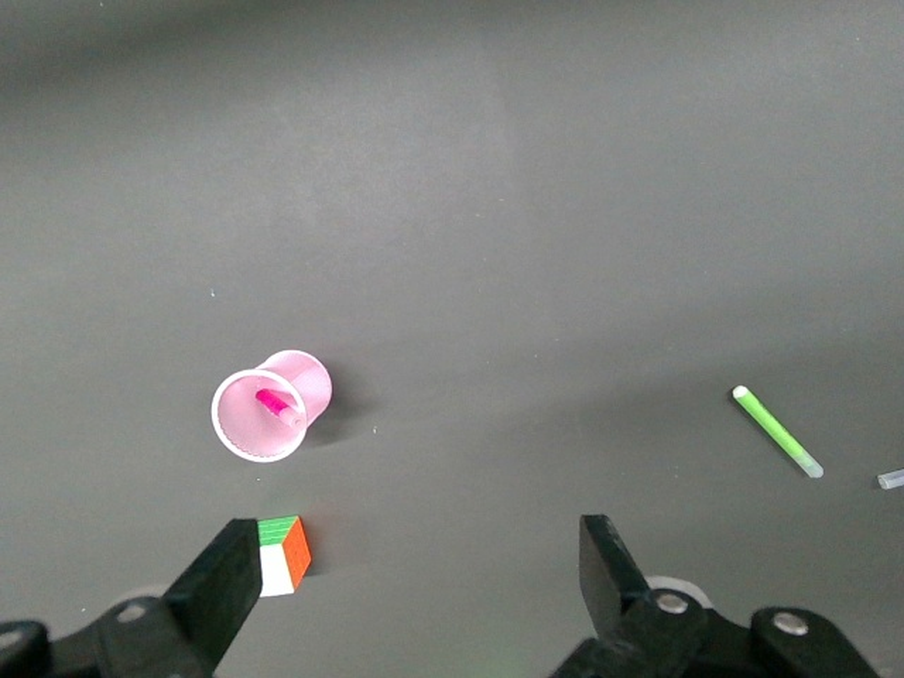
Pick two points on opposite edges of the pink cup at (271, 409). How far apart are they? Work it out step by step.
Real size ≈ 12.1 cm
Endpoints: (218, 436), (329, 380)
Apparent size = √((329 − 218)² + (436 − 380)²) = 124 px
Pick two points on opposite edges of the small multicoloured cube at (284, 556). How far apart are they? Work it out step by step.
Real size ≈ 8.0 cm
Endpoints: (283, 517), (285, 594)
Apparent size = √((285 − 283)² + (594 − 517)²) = 77 px
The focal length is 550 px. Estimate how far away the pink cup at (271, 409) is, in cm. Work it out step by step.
Depth = focal length × real size / apparent size = 550 × 12.1 / 124 = 53.7 cm
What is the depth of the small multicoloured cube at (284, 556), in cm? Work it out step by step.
Depth = focal length × real size / apparent size = 550 × 8.0 / 77 = 57.1 cm
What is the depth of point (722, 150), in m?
0.521
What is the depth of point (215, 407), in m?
0.506
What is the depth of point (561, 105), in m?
0.522
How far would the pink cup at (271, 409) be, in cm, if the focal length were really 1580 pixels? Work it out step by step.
Depth = focal length × real size / apparent size = 1580 × 12.1 / 124 = 154.2 cm
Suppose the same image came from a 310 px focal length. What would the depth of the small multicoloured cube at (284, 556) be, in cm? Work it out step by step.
Depth = focal length × real size / apparent size = 310 × 8.0 / 77 = 32.2 cm
